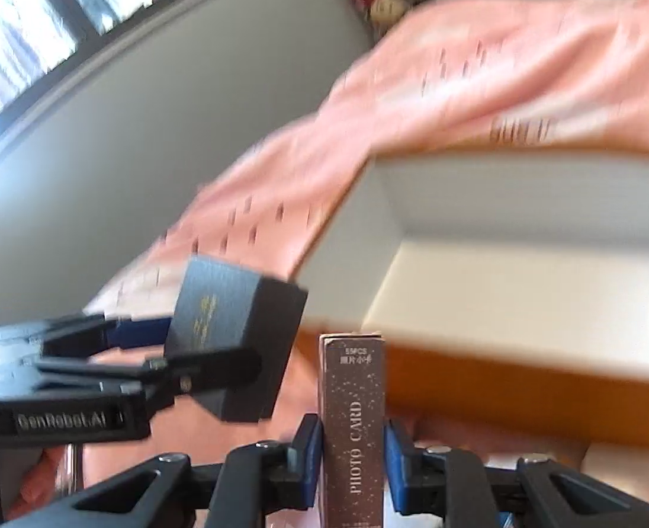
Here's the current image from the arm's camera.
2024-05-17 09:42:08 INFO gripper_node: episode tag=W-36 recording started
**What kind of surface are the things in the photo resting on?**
They are on soft, rumpled pink fabric with printed markings, which looks like bedding.

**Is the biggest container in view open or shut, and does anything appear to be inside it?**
It is open, and the part of its inside that can be seen looks empty.

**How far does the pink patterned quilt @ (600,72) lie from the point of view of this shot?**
Relative to the camera, the pink patterned quilt @ (600,72) sits at a depth of 44 centimeters.

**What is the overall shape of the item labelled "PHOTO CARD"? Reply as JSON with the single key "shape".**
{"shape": "tall, narrow rectangular box"}

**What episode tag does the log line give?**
W-36

